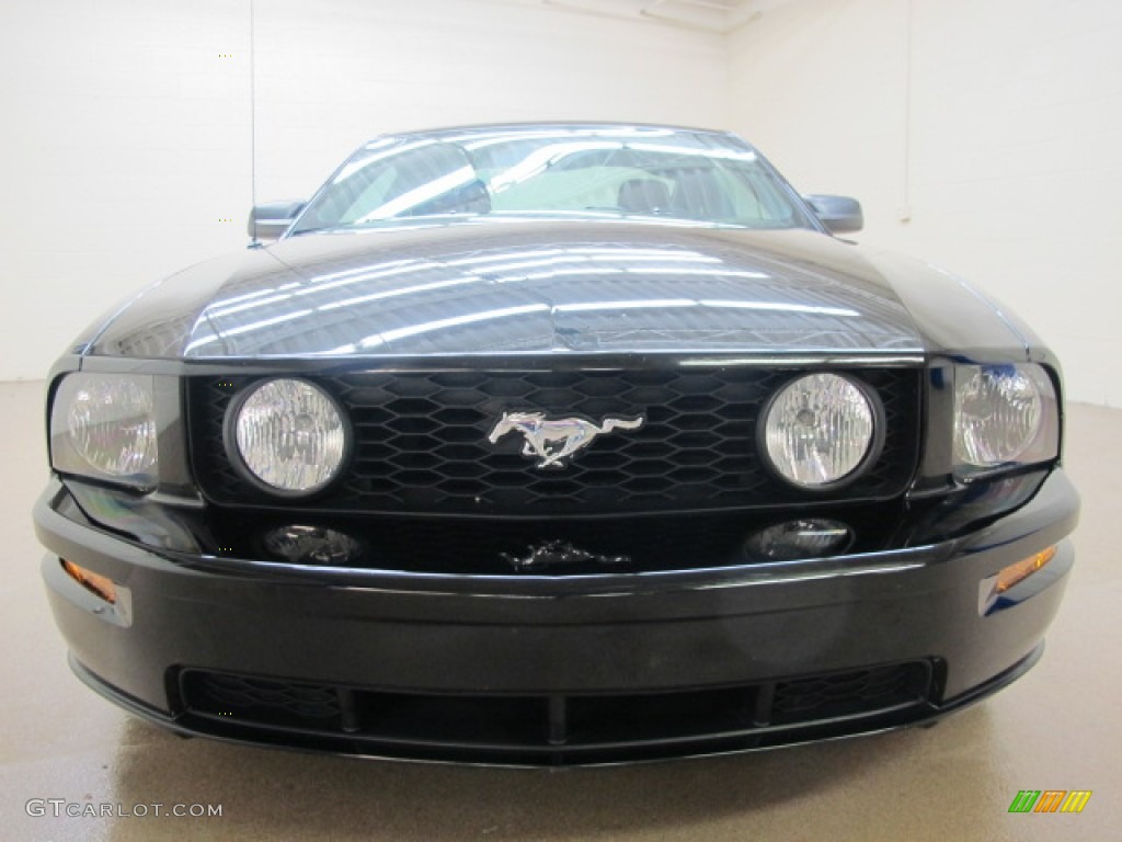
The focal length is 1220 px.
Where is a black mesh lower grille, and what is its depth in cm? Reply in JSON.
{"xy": [556, 717], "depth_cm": 198.2}
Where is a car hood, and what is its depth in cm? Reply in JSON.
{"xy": [546, 294], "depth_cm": 221.1}
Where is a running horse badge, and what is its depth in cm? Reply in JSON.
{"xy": [557, 434], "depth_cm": 202.9}
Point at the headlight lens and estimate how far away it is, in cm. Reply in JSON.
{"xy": [289, 435], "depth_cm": 206.1}
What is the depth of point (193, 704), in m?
2.10
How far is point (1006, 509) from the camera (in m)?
2.17
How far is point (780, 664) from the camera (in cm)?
200.1
